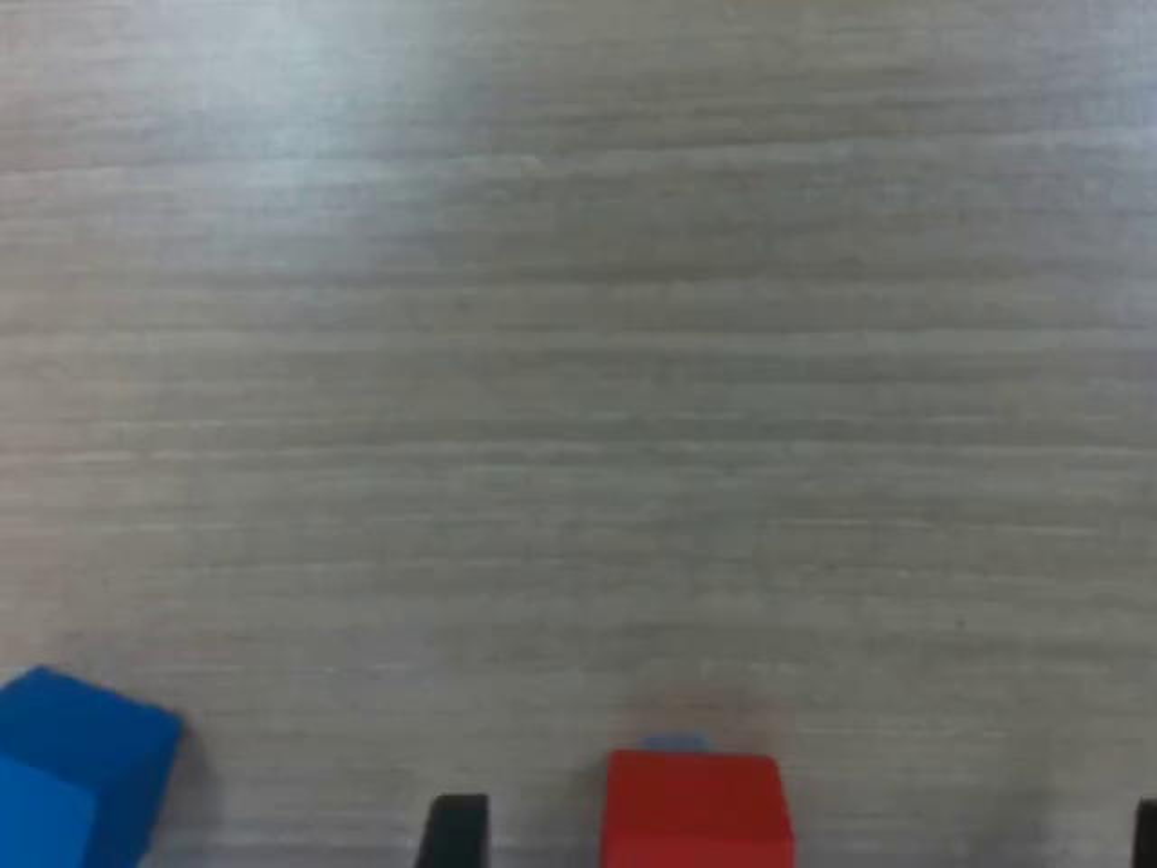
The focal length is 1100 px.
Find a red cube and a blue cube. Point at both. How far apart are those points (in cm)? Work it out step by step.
Red cube: pixel (698, 811), depth ≈ 15.1 cm
Blue cube: pixel (75, 767), depth ≈ 15.3 cm
Offset across the image ≈ 8.6 cm
Depth offset = 15.3 - 15.1 = 0.2 cm
Distance = √(offset across the image² + depth offset²) = √(8.6² + 0.2²) = 8.6 cm
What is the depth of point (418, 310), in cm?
16.3
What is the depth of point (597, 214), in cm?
15.9
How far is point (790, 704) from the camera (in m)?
0.17
